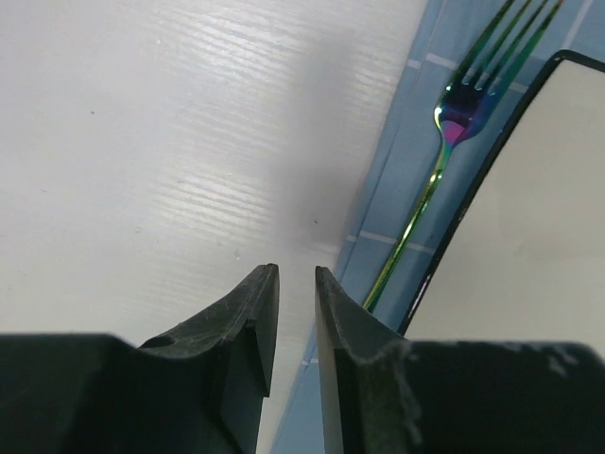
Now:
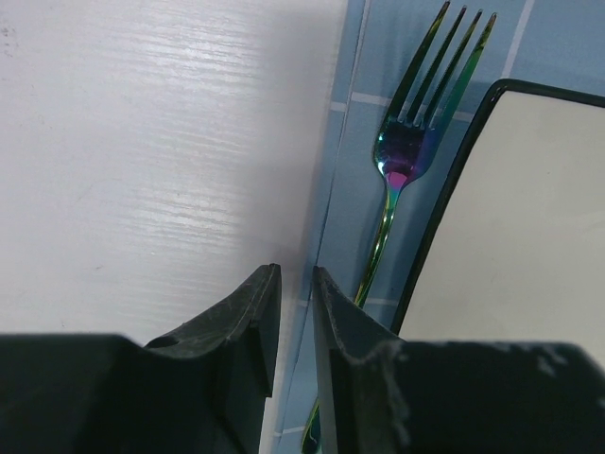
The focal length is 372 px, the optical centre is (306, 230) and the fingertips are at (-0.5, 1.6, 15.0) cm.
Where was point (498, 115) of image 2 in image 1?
[550, 87]
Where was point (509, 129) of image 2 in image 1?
[558, 101]
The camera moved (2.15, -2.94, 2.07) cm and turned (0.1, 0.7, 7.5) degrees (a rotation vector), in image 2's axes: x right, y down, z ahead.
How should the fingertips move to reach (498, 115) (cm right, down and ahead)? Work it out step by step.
In image 1: (550, 87)
Lens distortion: small
Without the rotation = (550, 87) rotated by (-0.1, -0.7, -7.5) degrees = (523, 59)
Disparity in y = 59 - 115 = -56 px
Pixels from centre = 59 - 230 = -171 px
Depth = (focal length × move down - pixels from centre × move ahead) / disparity = (372 × (-2.94) - (-171) × 2.07) / (-56) = (-1093.68 - (-353.97)) / (-56) = -739.71 / (-56) = 13.2 cm
Right of the camera = (x - centre x) × depth / focal length = (498 - 306) × 13.2 / 372 = 6.8 cm
Down from the camera = (y - centre y) × depth / focal length = (115 - 230) × 13.2 / 372 = -4.1 cm
From the fingertips = (right, down, depth) - fingertips = (6.8, -4.1, 13.2) - (-0.5, 1.6, 15.0) = (7.3, -5.7, -1.8) cm
Would closing now pinch that exact spot? no
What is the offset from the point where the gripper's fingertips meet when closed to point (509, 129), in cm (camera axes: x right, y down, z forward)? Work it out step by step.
In image 1: (558, 101)
Lens distortion: small
Without the rotation = (558, 101) rotated by (-0.1, -0.7, -7.5) degrees = (533, 72)
Disparity in y = 72 - 129 = -57 px
Pixels from centre = 72 - 230 = -158 px
Depth = (focal length × move down - pixels from centre × move ahead) / disparity = (372 × (-2.94) - (-158) × 2.07) / (-57) = (-1093.68 - (-327.06)) / (-57) = -766.62 / (-57) = 13.4 cm
Right of the camera = (x - centre x) × depth / focal length = (509 - 306) × 13.4 / 372 = 7.3 cm
Down from the camera = (y - centre y) × depth / focal length = (129 - 230) × 13.4 / 372 = -3.6 cm
From the fingertips = (right, down, depth) - fingertips = (7.3, -3.6, 13.4) - (-0.5, 1.6, 15.0) = (7.8, -5.2, -1.6) cm
Would closing now pinch that exact spot? no
